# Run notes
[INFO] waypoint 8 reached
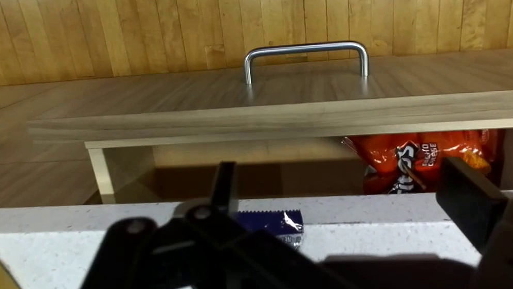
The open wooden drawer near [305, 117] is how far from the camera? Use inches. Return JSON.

{"answer_in": 10.5}

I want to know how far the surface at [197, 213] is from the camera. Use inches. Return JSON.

{"answer_in": 4.5}

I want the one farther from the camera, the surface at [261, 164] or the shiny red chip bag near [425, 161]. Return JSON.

{"answer": "surface at [261, 164]"}

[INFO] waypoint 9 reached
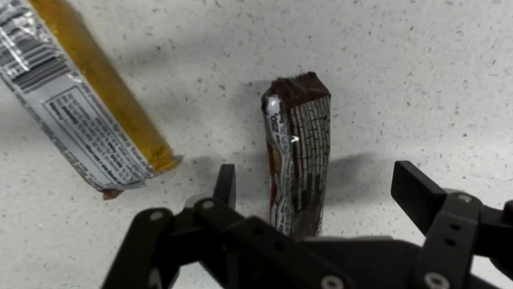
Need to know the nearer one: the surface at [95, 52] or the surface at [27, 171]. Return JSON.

{"answer": "surface at [95, 52]"}

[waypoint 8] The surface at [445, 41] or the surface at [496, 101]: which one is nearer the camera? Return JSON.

{"answer": "surface at [496, 101]"}

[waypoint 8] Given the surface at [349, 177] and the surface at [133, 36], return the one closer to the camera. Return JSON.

{"answer": "surface at [349, 177]"}

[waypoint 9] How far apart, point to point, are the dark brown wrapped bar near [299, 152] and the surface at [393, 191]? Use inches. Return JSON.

{"answer_in": 2.4}

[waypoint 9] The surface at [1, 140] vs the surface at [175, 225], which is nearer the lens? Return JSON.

{"answer": "surface at [175, 225]"}

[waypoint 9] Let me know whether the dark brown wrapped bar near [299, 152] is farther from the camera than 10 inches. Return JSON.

{"answer": false}

